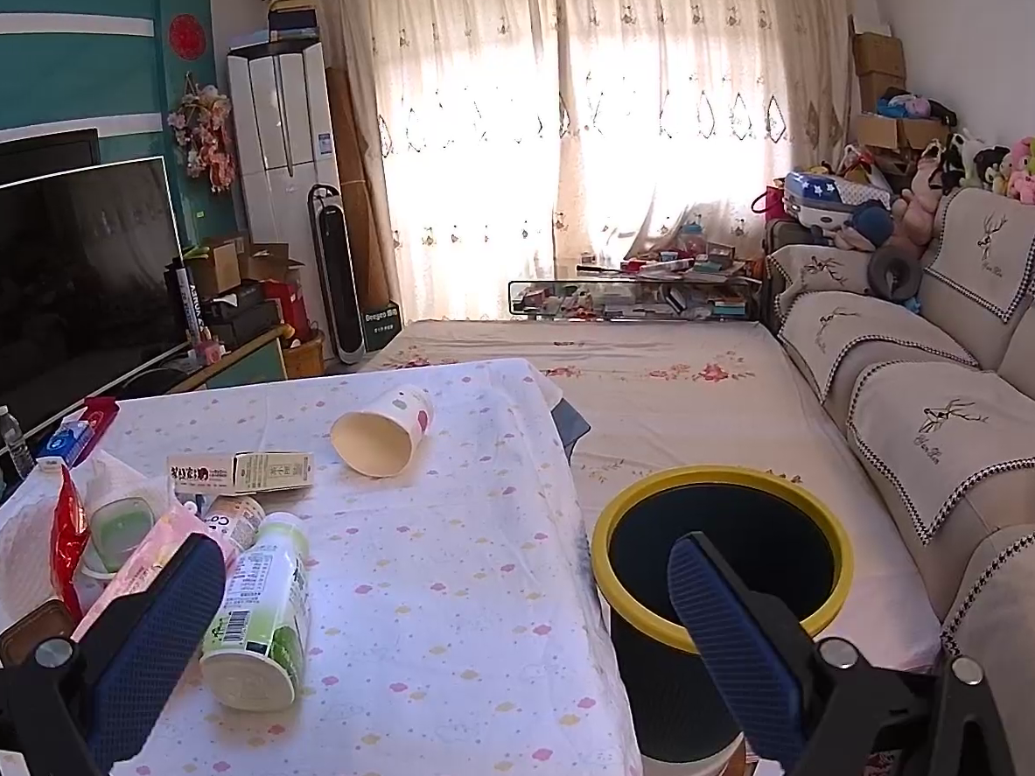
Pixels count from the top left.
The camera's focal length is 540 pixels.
The overall length of the paper cup near x=374, y=438 works out to 9.2 centimeters.
The camera is separated from the paper cup near x=374, y=438 by 46.7 centimeters.
A grasp on the paper cup near x=374, y=438 requires a jaw opening of about 6.2 centimeters.
The camera is separated from the yellow-rimmed trash bin by 43.7 centimeters.
